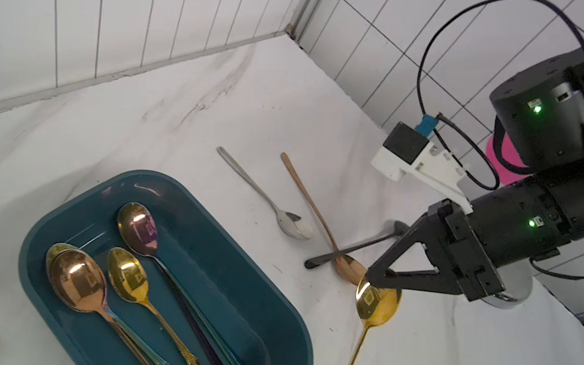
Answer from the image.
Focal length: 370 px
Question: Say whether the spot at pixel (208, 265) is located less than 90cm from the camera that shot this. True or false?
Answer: True

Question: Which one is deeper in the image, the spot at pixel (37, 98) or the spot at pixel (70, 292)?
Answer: The spot at pixel (37, 98)

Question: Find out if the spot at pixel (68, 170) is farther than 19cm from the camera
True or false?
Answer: True

